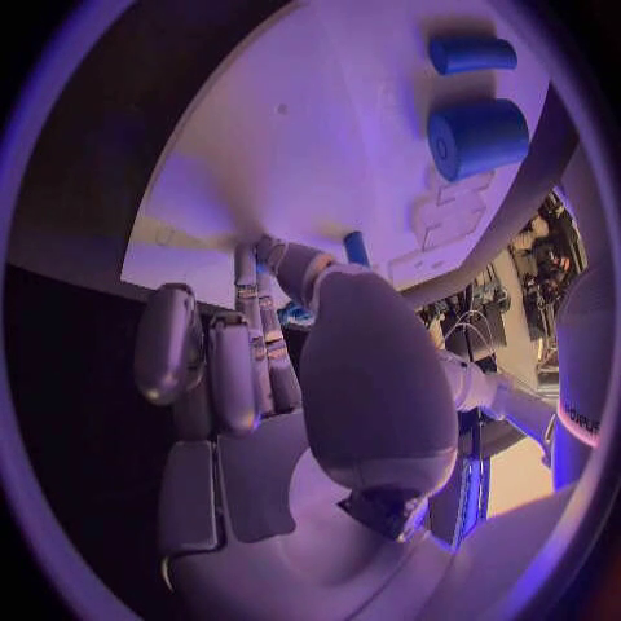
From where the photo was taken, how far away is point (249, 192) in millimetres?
92

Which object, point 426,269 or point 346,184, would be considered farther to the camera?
point 426,269

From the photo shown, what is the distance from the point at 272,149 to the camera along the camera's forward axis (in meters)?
0.075

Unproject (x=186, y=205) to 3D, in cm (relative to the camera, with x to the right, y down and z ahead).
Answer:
(-7.3, -5.0, 8.4)

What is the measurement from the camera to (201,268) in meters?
0.141

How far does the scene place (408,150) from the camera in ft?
0.269

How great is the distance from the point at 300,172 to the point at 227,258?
0.284 ft

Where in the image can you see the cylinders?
(479,136)

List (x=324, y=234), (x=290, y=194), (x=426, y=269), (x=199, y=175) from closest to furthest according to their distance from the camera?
(x=199, y=175)
(x=290, y=194)
(x=324, y=234)
(x=426, y=269)

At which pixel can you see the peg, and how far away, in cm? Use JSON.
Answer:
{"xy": [355, 245], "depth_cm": 13.1}

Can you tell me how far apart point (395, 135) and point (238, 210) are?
0.338 feet

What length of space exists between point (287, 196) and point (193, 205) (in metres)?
0.060

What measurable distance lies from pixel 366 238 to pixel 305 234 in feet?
0.203

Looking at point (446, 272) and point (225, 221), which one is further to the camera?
point (446, 272)

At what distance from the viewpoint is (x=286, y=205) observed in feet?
0.357

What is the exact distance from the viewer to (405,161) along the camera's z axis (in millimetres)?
88

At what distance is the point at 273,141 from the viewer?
0.071m

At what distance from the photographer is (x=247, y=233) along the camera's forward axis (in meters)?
0.122

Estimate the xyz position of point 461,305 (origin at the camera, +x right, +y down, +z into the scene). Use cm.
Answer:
(73.1, -1.0, 64.0)
